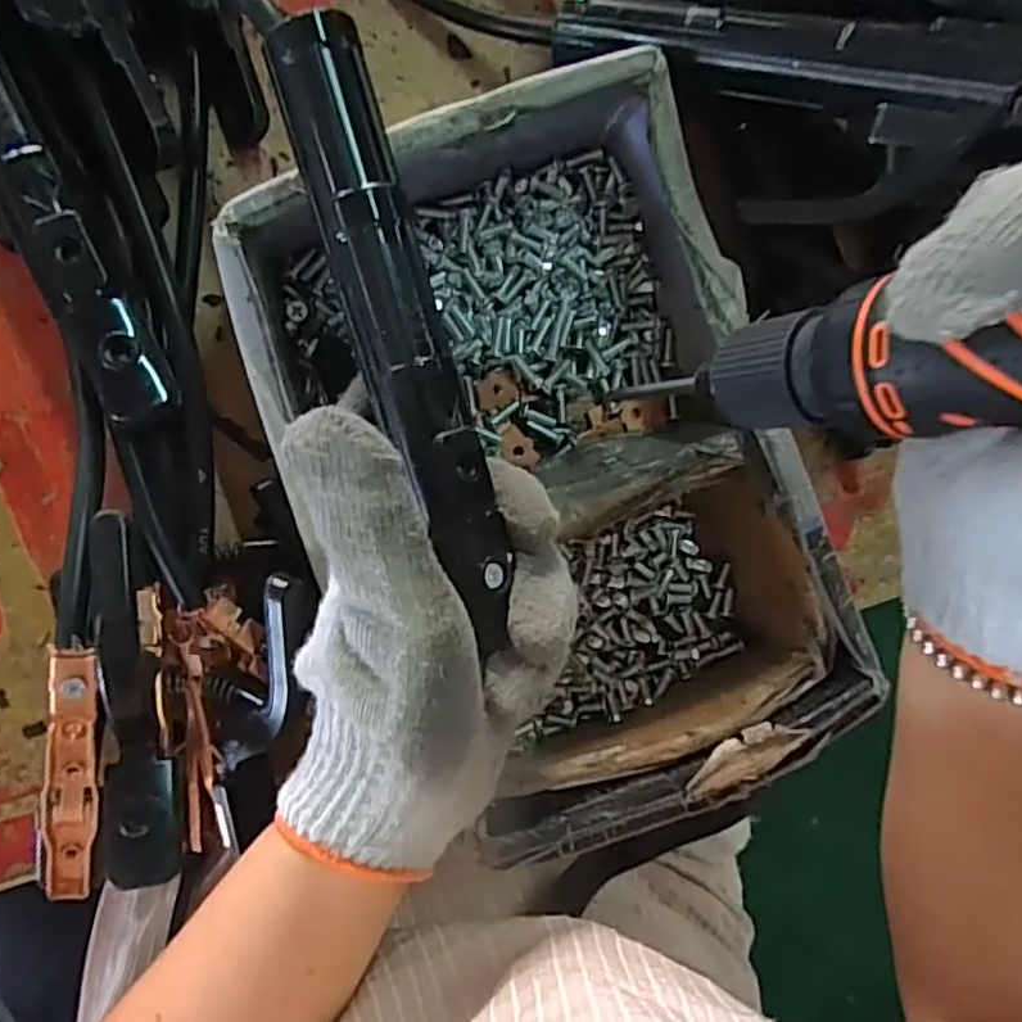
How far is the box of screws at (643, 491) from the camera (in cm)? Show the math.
Endpoints: (421, 113), (675, 822)
Physical size ~ 28.1 cm
Size in the image = sqrt((675 - 421)**2 + (822 - 113)**2) = 753 px
Focal length ~ 760 px
Depth = focal length * physical size / size in the image = 760 * 28.1 / 753 = 28.4 cm
